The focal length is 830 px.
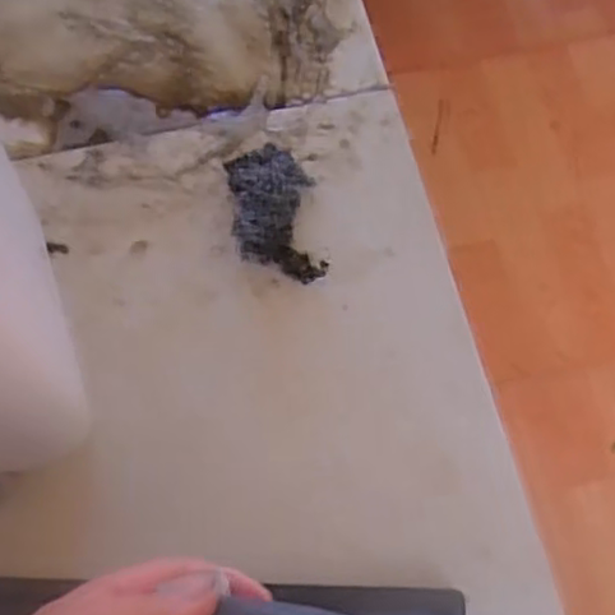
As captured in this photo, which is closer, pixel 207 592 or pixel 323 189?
pixel 207 592

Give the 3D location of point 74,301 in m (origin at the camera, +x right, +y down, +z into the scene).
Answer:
(-0.164, -0.004, 0.574)

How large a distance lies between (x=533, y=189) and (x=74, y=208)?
1.003m

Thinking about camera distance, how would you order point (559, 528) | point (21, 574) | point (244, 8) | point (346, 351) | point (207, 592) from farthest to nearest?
point (559, 528), point (244, 8), point (346, 351), point (21, 574), point (207, 592)

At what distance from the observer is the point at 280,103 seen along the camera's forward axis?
64.7 centimetres

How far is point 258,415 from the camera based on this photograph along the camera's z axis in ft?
1.900

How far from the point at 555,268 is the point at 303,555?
38.03 inches

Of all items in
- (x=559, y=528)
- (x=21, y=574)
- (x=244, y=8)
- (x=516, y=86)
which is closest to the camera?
(x=21, y=574)

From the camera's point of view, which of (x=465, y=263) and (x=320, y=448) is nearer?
(x=320, y=448)

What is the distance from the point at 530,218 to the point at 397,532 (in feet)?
3.171

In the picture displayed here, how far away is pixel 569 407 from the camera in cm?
132.7

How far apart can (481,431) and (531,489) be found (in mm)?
788

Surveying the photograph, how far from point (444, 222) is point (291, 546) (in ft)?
3.063

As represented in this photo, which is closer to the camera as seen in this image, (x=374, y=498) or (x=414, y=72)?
(x=374, y=498)

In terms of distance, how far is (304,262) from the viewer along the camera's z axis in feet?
1.936

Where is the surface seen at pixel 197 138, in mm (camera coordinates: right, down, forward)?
(-85, -130, 630)

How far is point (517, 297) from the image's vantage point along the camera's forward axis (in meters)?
1.367

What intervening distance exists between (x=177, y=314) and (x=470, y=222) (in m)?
0.890

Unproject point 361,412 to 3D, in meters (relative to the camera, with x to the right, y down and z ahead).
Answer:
(0.037, 0.073, 0.575)

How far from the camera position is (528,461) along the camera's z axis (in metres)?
1.302

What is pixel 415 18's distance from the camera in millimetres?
1589

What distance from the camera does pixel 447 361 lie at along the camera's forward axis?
1.898ft

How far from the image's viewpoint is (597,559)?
125.1 centimetres
